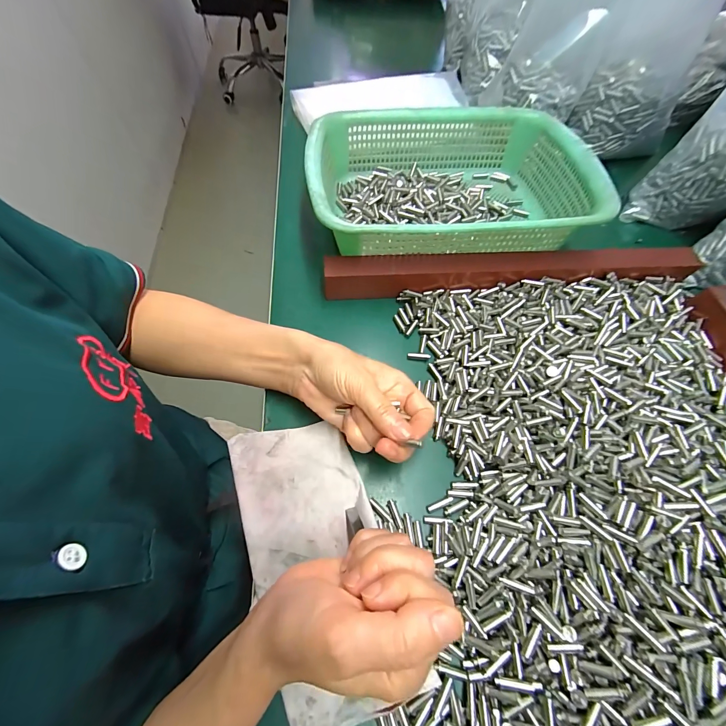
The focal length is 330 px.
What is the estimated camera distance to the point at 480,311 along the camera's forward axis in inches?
13.49

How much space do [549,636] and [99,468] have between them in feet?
0.888

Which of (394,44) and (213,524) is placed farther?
(394,44)

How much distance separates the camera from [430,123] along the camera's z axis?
408 mm

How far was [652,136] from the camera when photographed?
1.509 ft

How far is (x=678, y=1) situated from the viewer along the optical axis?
412 millimetres

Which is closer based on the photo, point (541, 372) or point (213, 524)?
point (541, 372)

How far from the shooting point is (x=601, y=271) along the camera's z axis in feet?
1.128

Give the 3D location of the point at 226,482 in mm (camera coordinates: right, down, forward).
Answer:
(-152, 133, 365)

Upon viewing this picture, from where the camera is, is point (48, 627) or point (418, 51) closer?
point (48, 627)

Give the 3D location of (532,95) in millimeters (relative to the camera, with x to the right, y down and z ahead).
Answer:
(226, -356, 436)

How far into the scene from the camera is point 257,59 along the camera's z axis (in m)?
1.977

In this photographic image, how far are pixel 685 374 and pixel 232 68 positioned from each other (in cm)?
279.4

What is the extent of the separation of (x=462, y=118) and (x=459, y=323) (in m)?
0.276

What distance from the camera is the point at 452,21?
1.935ft

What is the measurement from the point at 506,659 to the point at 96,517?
0.793 ft

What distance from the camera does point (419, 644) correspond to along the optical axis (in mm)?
130

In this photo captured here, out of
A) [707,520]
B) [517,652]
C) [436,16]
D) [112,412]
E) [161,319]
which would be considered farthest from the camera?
[436,16]

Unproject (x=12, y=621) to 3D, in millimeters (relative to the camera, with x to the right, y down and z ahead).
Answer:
(-119, 88, 111)

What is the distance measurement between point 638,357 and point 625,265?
10.4 cm

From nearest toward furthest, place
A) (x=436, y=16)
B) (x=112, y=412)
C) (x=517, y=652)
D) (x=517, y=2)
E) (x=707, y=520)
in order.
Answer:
(x=112, y=412)
(x=517, y=652)
(x=707, y=520)
(x=517, y=2)
(x=436, y=16)

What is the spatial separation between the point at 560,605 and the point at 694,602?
0.251 ft

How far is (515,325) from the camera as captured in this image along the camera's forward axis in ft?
1.059
